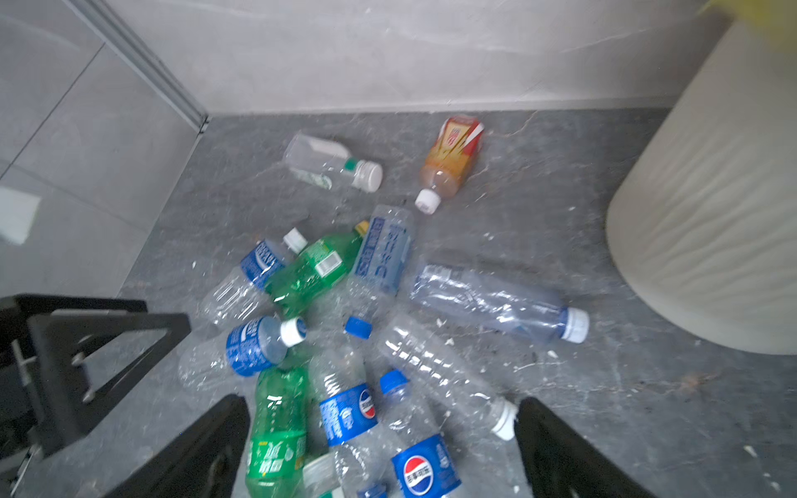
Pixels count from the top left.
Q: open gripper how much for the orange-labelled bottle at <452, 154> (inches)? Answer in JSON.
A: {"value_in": 2}
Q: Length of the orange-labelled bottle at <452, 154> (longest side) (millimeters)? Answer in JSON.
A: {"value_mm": 141}
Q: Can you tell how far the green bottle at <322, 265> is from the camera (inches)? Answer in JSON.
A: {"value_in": 14}
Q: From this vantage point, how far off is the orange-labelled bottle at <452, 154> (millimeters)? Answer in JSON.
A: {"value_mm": 373}
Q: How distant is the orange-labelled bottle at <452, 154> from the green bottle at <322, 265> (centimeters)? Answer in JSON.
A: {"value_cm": 22}
